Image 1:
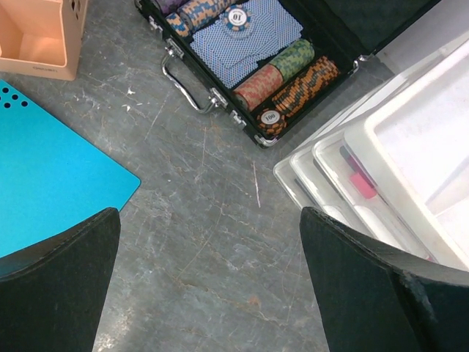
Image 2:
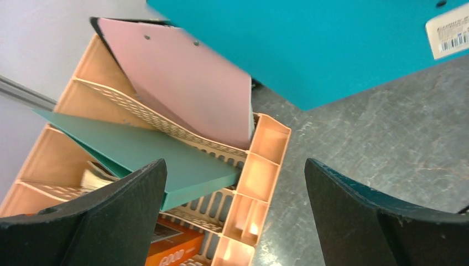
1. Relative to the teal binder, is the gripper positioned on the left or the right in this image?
Left
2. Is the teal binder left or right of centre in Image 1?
Left
